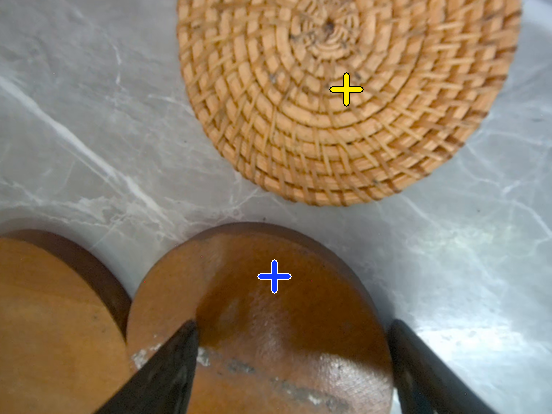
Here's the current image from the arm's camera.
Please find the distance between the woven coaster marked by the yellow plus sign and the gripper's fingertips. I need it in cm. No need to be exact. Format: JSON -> {"value_cm": 9}
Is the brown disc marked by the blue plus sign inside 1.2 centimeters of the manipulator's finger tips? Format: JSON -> {"value": false}
